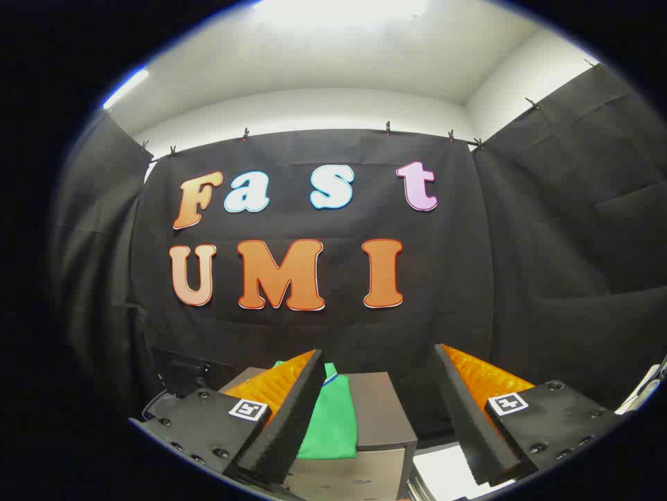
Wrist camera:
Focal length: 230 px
### What distance separates point <508, 315> from the camera?
(A) 16.7 inches (B) 62.7 inches (C) 32.3 inches
C

### Quick check: how far is point <334, 216> from point <508, 315>?
(A) 21.8 inches (B) 72.9 inches (C) 133.2 inches (D) 39.9 inches
D

### Identify whichever of point <486, 102> and point <433, 334> lies farther from the camera.
(A) point <486, 102> (B) point <433, 334>
A

